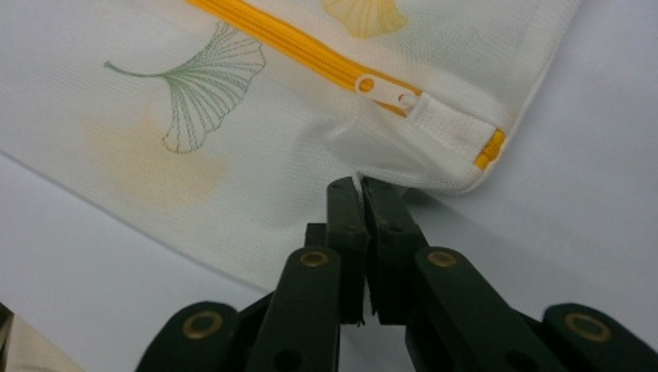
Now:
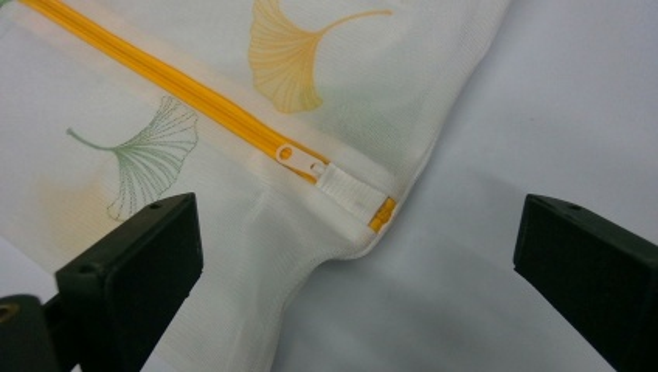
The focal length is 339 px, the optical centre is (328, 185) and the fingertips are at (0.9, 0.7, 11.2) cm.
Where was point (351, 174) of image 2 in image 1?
[449, 105]
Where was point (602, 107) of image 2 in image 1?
out of view
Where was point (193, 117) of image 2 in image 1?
[256, 42]
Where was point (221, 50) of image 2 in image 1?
out of view
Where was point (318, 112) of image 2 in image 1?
[403, 33]
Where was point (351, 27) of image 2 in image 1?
out of view
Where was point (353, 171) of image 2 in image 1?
[450, 100]
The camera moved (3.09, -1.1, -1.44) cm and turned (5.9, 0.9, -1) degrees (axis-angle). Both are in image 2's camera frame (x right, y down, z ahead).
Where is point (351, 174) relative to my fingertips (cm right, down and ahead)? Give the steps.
Same point in image 1: (449, 105)
Lens distortion: small
Without the rotation = (449, 105) rotated by (-5.9, -0.9, 1) degrees = (442, 143)
Disparity in x = 442 - 351 = 91 px
Pixels from centre = 442 - 328 = 114 px
Depth = (focal length · move right - pixels from centre · move ahead) / disparity = (339 · 3.09 - 114 · (-1.44)) / 91 = (1047.51 - (-164.16)) / 91 = 1211.67 / 91 = 13.3 cm
Right of the camera = (x - centre x) · depth / focal length = (351 - 328) · 13.3 / 339 = 0.9 cm
Down from the camera = (y - centre y) · depth / focal length = (174 - 185) · 13.3 / 339 = -0.4 cm
Offset = (right, down, depth) - fingertips = (0.9, -0.4, 13.3) - (0.9, 0.7, 11.2) = (0.0, -1.1, 2.1) cm
Between the fingers? no
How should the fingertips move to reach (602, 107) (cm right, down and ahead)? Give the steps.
Same point in image 1: out of view, so can't triangulate
Depth ≈ 12.5 cm
Right of the camera ≈ 10.3 cm
Down from the camera ≈ -2.9 cm
Offset = (right, down, depth) - fingertips = (10.3, -2.9, 12.5) - (0.9, 0.7, 11.2) = (9.4, -3.6, 1.3) cm
Between the fingers? no
